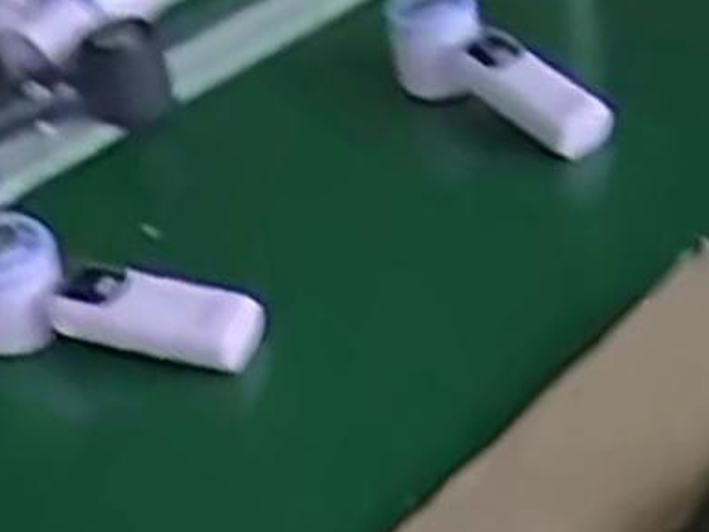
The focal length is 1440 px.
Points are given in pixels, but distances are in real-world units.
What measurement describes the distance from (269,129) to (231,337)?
293 millimetres

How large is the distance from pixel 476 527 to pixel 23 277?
0.921 feet

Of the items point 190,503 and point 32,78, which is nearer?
point 190,503

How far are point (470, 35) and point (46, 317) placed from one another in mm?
312

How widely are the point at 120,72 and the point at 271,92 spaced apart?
0.330ft

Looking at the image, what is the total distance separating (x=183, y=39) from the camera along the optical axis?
112.3 cm

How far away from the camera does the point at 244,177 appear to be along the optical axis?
1.03 metres

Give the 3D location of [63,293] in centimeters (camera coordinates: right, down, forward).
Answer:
(-14.9, 1.4, 75.3)

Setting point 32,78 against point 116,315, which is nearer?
point 116,315

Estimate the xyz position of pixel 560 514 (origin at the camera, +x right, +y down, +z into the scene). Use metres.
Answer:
(0.089, 0.108, 0.617)

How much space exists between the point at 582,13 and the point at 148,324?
808 millimetres

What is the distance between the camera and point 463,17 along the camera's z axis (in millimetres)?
885

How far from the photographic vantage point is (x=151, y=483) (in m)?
0.82

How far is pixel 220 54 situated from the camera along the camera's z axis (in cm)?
112.3

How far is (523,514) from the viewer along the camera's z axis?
619 mm

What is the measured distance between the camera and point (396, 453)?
1.13 meters

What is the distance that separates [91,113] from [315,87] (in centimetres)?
14.7

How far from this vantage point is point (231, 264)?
3.543ft

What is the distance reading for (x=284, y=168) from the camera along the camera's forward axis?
1.01 m

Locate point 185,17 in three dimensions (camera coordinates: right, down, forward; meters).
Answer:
(-0.127, -0.188, 1.108)
